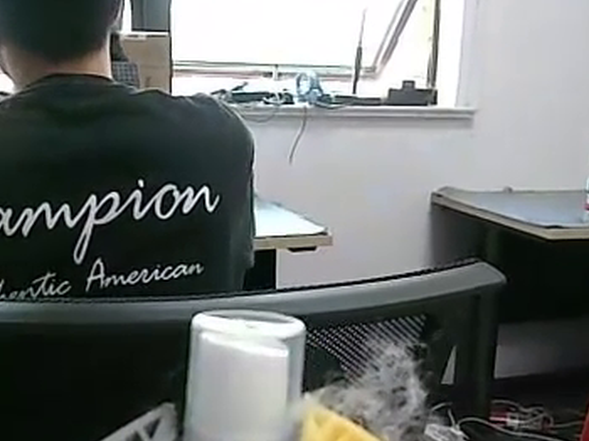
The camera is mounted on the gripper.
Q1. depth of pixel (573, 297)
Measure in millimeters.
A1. Looks like 2330 mm.

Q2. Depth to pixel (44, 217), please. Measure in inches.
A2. About 25.8 in from the camera.

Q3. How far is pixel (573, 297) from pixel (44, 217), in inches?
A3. Somewhere around 78.5 in.

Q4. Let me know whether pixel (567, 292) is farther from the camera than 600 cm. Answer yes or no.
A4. No.

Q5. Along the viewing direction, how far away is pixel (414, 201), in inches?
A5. Approximately 92.7 in.

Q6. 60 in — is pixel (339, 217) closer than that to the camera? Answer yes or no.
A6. No.

